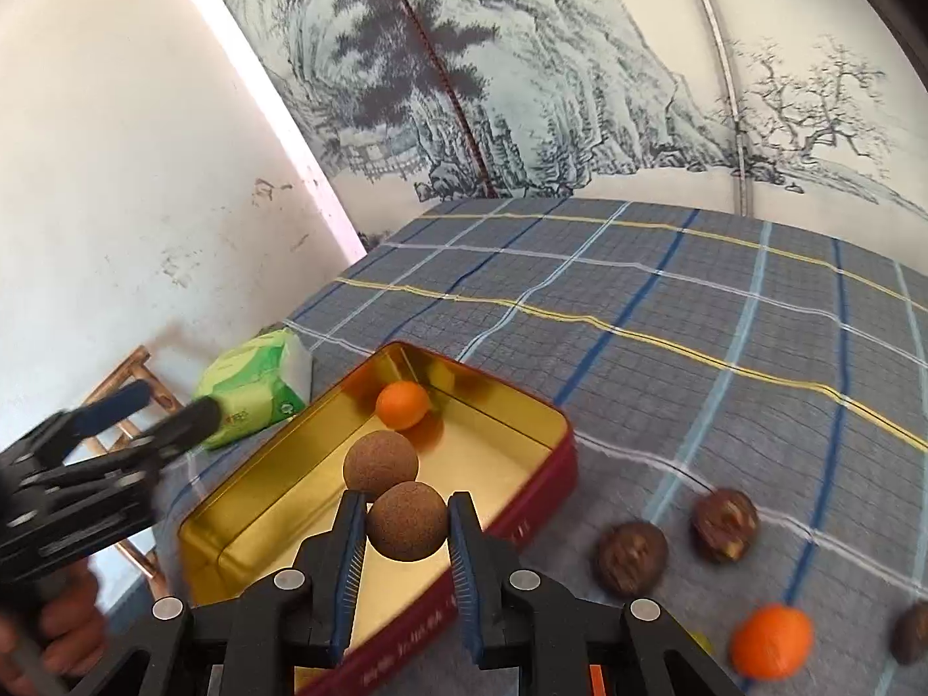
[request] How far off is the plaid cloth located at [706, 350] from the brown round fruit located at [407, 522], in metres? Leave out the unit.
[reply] 0.280
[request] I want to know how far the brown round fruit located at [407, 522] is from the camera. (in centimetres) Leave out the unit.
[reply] 10.7
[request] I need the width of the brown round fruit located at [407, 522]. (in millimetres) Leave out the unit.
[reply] 24
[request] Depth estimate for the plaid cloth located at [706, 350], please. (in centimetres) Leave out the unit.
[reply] 24.7
